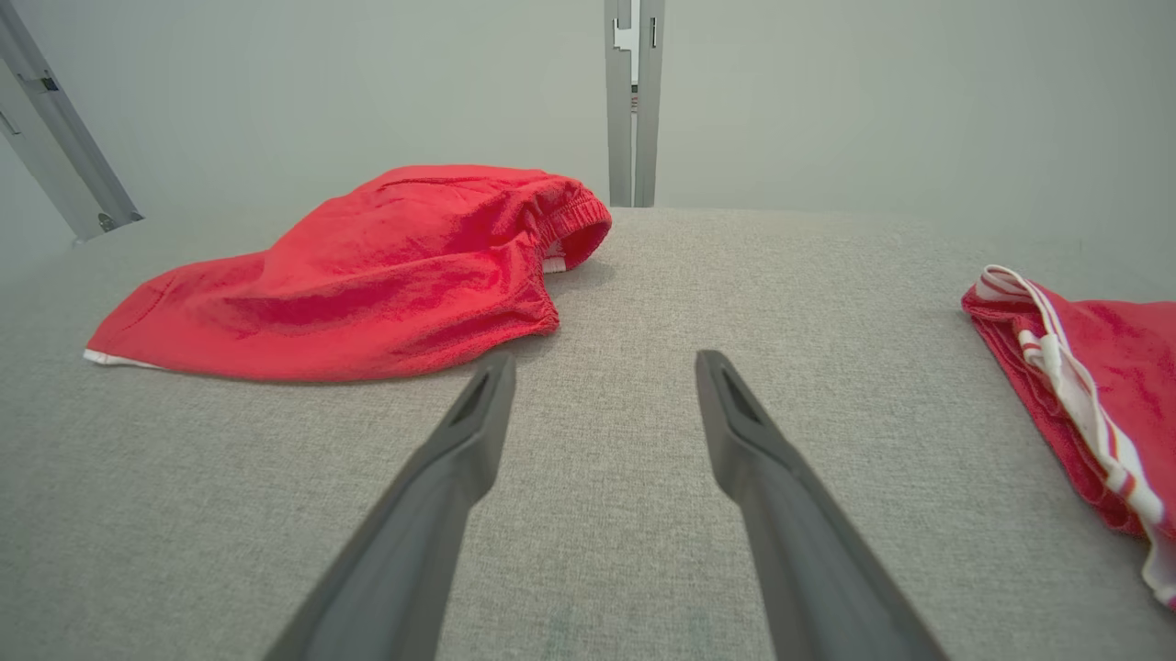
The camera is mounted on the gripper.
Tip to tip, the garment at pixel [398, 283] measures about 310 millimetres.
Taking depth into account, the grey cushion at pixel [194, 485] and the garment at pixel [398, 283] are 137 millimetres apart.
